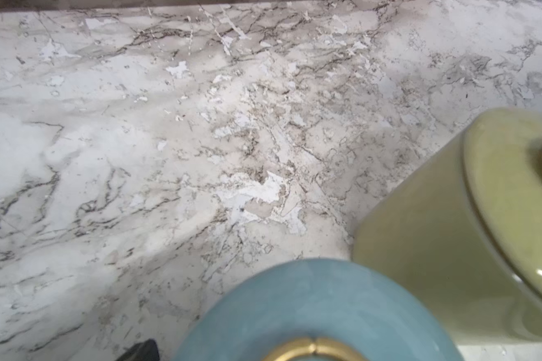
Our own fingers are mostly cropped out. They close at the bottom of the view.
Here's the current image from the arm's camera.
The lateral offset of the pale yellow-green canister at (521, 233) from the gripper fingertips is 6.4 centimetres right.
